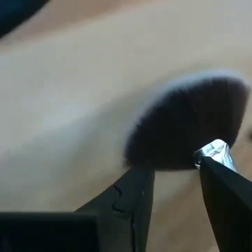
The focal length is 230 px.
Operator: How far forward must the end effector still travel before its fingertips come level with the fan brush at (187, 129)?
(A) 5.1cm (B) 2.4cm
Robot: B
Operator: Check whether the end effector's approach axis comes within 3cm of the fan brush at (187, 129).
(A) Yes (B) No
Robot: A
